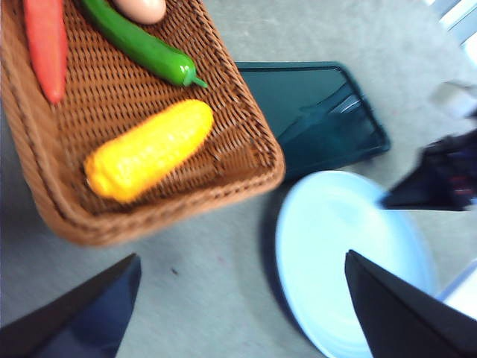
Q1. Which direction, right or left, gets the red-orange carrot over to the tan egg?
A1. right

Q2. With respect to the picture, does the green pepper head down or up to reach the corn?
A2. down

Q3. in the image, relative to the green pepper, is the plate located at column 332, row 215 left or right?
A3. right

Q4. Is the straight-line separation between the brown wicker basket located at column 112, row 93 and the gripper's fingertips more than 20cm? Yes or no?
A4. yes

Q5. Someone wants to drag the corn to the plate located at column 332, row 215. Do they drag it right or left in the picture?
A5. right

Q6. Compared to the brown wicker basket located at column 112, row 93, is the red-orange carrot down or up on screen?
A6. up

